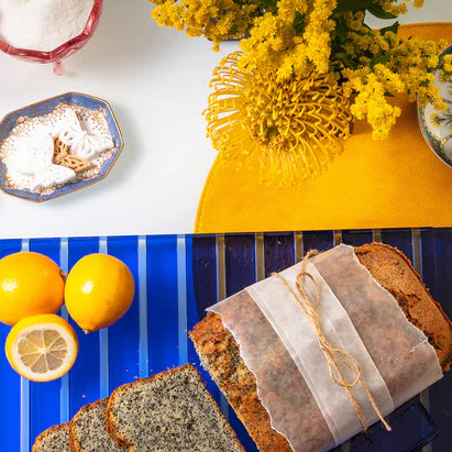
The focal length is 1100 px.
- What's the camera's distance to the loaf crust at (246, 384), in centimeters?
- Depth: 67 centimeters.
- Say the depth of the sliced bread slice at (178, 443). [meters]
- 0.68 meters or so.
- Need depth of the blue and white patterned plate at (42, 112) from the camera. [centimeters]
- The camera is 76 centimeters from the blue and white patterned plate at (42, 112).
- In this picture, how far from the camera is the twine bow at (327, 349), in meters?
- Around 0.66 meters.
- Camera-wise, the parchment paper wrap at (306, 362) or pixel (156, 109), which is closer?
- The parchment paper wrap at (306, 362) is nearer the lens.
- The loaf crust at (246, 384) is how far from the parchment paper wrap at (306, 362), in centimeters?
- They're about 4 centimeters apart.
